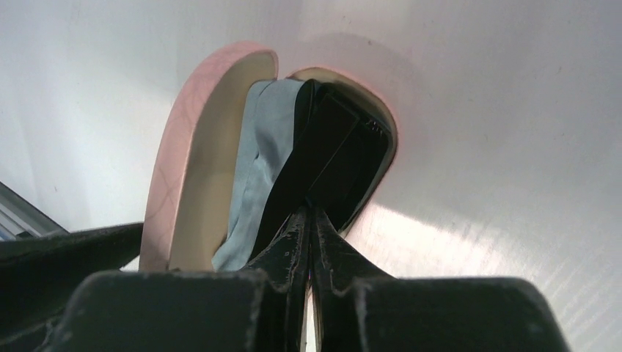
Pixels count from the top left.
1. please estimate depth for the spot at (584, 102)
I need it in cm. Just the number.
10.6
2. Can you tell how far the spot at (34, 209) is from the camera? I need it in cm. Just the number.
36.3
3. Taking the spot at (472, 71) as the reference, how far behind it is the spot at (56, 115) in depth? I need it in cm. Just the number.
15.2
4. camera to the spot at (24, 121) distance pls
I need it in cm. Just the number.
30.0
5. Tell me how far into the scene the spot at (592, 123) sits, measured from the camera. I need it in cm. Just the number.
10.7
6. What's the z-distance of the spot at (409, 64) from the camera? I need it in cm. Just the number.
12.8
